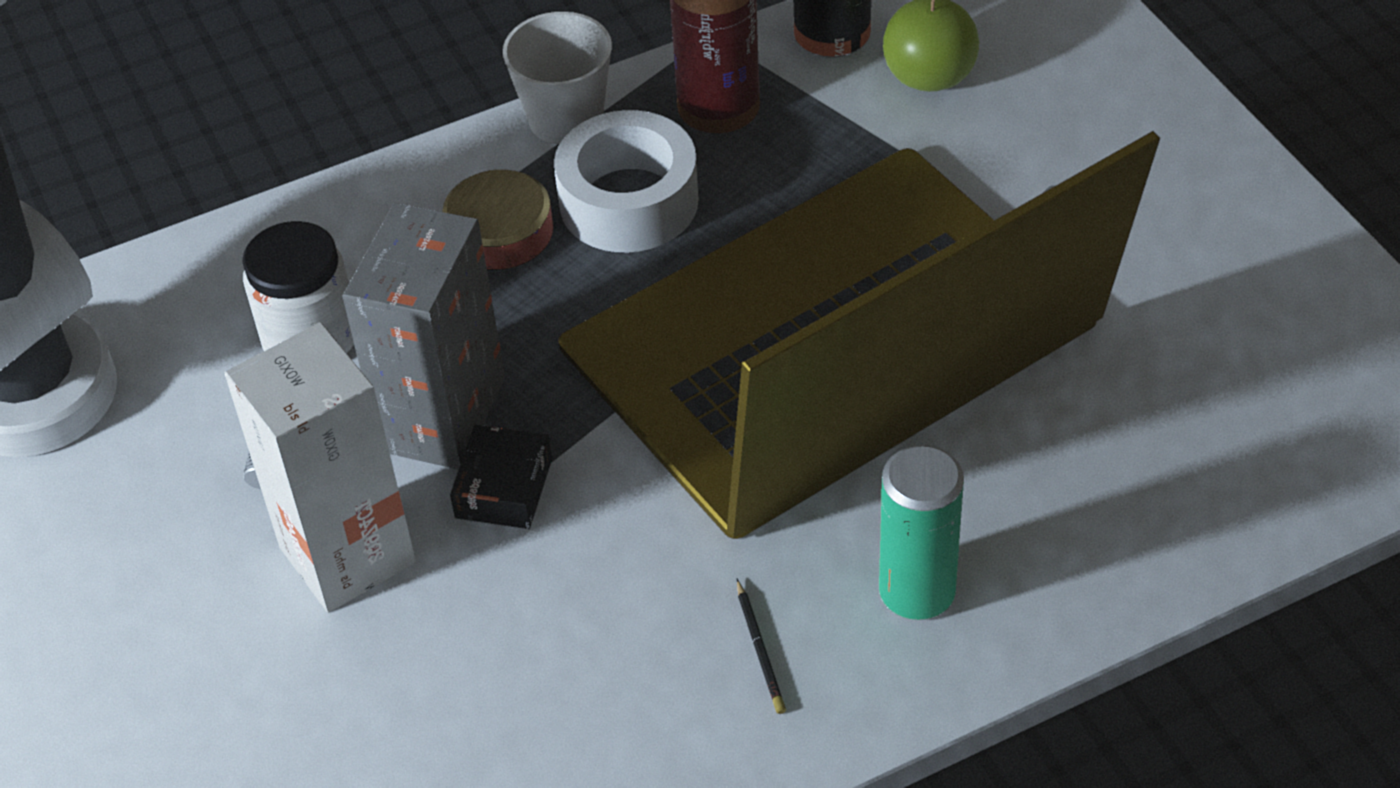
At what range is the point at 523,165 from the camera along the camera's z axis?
1863 millimetres

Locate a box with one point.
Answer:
[426, 332]

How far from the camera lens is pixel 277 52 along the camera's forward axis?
297.2cm

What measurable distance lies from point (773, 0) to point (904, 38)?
3.836ft

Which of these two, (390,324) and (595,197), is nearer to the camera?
(390,324)

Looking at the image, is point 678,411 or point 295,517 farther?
point 678,411

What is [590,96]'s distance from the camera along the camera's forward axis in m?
1.84

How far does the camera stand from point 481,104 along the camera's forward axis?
9.484 ft

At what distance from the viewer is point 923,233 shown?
5.828 ft

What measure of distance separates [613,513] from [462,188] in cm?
32.7

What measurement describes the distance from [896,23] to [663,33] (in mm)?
1133

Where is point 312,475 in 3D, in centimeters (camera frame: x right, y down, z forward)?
(-25.3, 5.3, 147.9)

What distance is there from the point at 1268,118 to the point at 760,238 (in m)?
1.24

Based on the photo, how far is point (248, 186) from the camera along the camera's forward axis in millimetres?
2814

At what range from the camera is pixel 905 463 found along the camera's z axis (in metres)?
1.48

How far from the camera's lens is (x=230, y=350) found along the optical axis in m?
1.75

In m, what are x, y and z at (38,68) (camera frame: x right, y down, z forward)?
(-0.868, -0.427, 2.973)

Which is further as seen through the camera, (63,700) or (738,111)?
(738,111)
